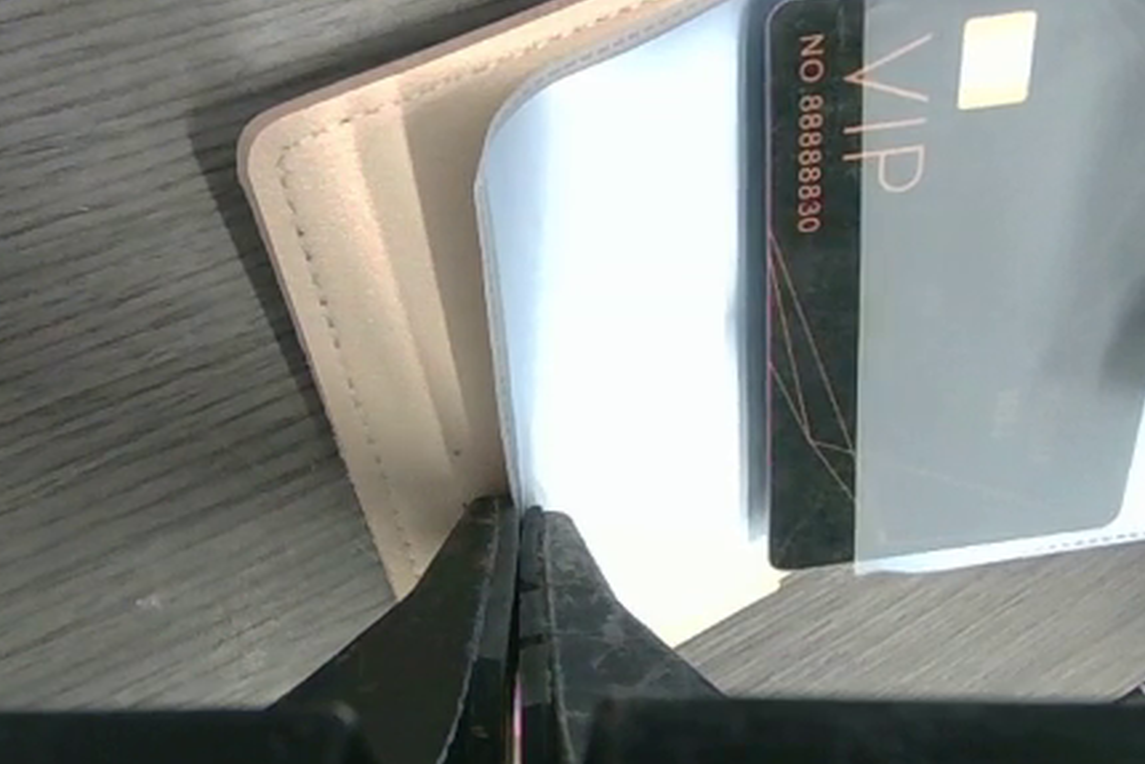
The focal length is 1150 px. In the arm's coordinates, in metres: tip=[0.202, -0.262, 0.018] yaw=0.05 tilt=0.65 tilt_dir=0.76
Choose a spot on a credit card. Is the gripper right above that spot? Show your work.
Credit card: at (983, 99)
Where the gripper would land: (485, 502)
Gap right in the picture ≈ 0.055 m
Gap up in the picture ≈ 0.052 m
Picture right, in the arm's axes = (cos(yaw), sin(yaw)) = (cos(0.05), sin(0.05)) = (0.999, 0.050)
Picture up, in the arm's axes = (-sin(yaw), cos(yaw)) = (-0.050, 0.999)
Move = gap right × picture right + gap up × picture up = 0.055 × (0.999, 0.050) + 0.052 × (-0.050, 0.999) = (0.052, 0.055) m
Goal = tip + move = (0.202, -0.262) + (0.052, 0.055) = (0.254, -0.207) m
Distance to move = √(0.052² + 0.055²) = 0.076 m
Lined up (within 0.02 m)? 0.076 ≥ 0.02, so no
